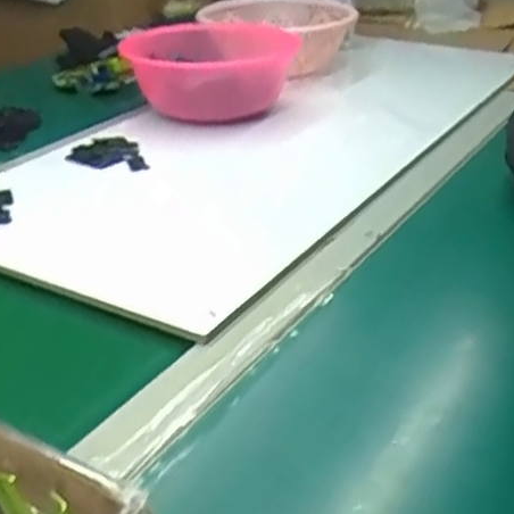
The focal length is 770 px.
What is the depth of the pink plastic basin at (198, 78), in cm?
87.8
